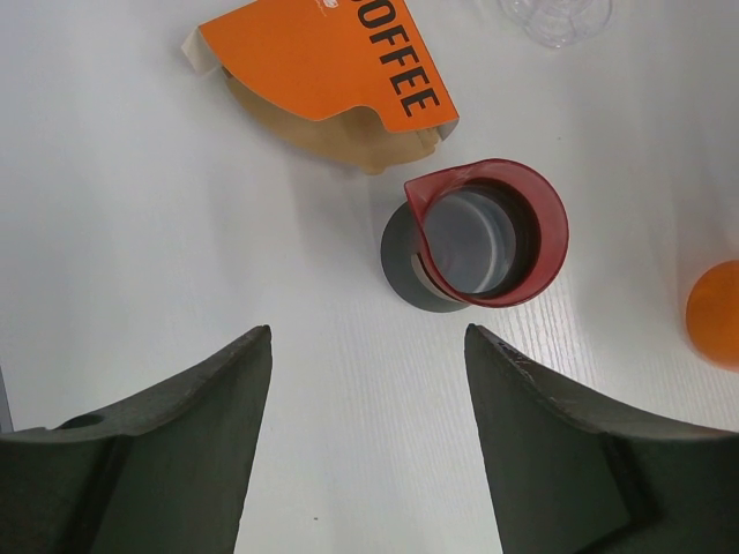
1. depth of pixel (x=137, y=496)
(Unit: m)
0.066
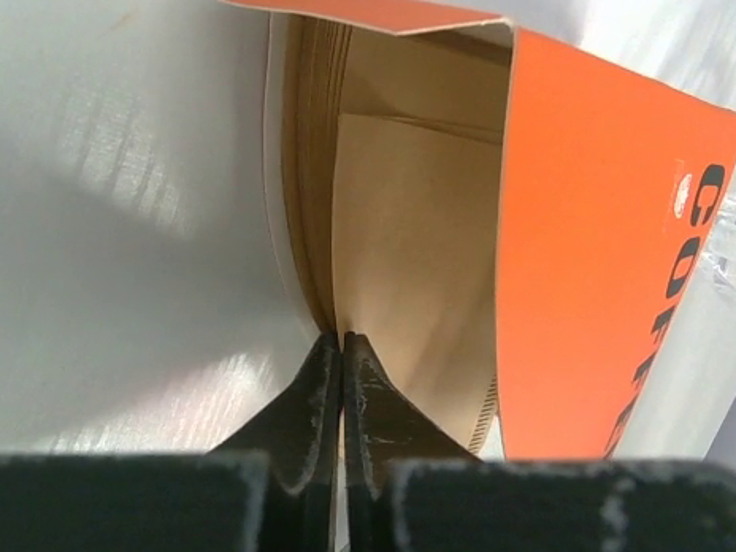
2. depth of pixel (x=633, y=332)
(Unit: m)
0.153
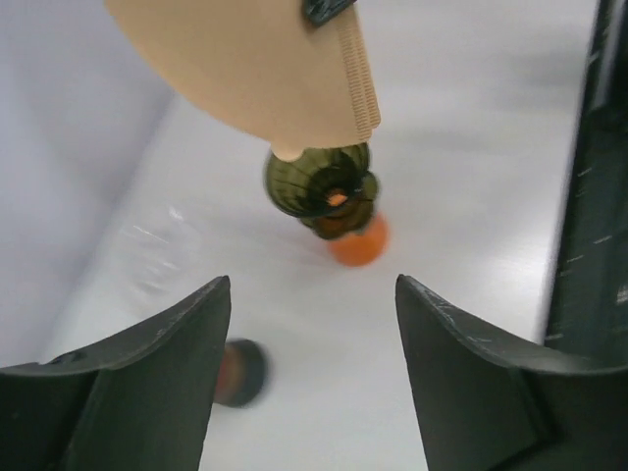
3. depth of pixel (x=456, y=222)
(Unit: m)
0.508
